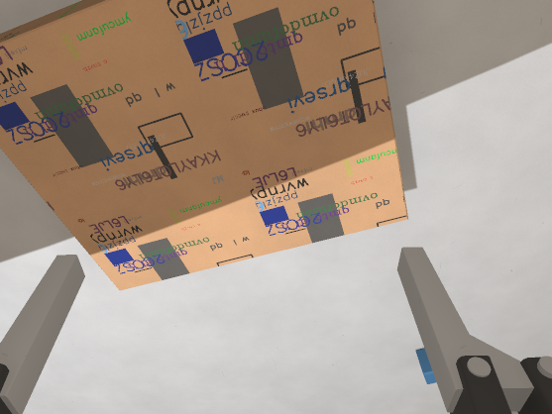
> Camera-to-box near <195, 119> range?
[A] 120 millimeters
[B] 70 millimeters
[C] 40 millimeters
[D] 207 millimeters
[D] 207 millimeters
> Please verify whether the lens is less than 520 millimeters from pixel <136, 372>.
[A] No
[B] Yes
[B] Yes
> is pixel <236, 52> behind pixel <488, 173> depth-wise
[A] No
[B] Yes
[A] No
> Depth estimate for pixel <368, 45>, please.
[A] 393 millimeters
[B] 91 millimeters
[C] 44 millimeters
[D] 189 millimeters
[D] 189 millimeters
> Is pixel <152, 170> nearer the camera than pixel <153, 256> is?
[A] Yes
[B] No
[A] Yes
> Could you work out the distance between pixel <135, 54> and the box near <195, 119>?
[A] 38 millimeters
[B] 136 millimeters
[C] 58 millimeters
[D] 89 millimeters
[A] 38 millimeters
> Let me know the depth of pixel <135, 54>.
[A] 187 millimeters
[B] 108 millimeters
[A] 187 millimeters
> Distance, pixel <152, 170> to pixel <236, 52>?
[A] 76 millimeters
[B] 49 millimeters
[A] 76 millimeters
